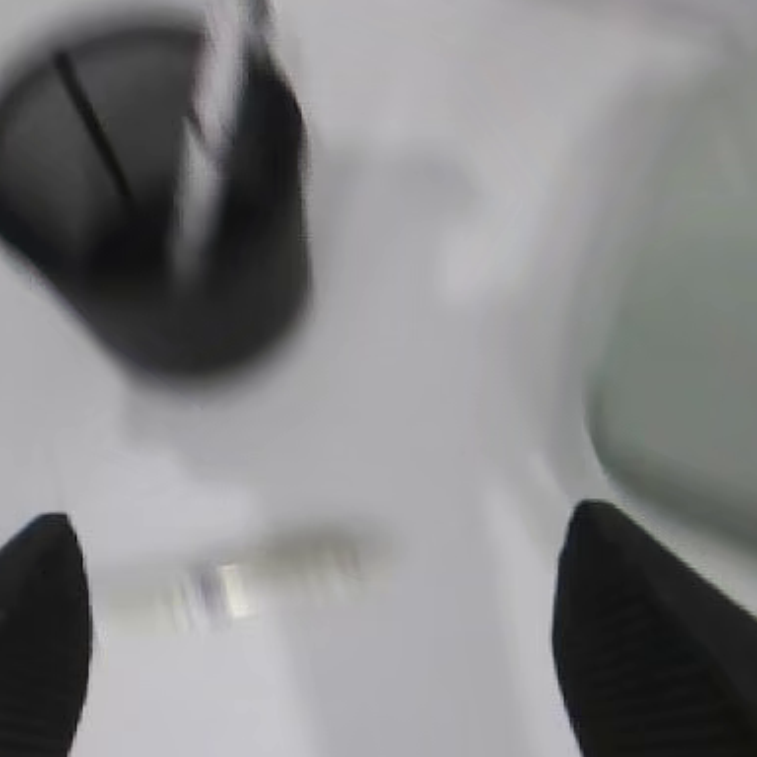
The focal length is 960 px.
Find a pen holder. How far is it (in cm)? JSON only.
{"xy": [81, 135], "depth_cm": 27.2}
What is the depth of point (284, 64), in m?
0.355
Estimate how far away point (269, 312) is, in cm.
29.1
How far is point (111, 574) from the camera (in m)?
0.309
